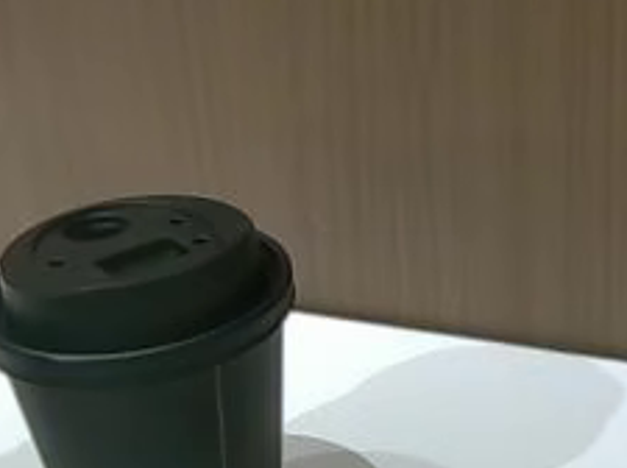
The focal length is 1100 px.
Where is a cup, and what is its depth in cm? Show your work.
Position in the image: (129, 313)
Edges: (37, 444), (282, 324)
Span in pixels = sqrt((282 - 37)^2 + (444 - 324)^2) = 273 px
Real span: about 7.6 cm
Distance = focal length * real span / span in pixels = 1100 * 7.6 / 273 = 30.6 cm
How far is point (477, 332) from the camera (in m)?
0.474
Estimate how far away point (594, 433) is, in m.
0.409
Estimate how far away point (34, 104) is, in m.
0.493
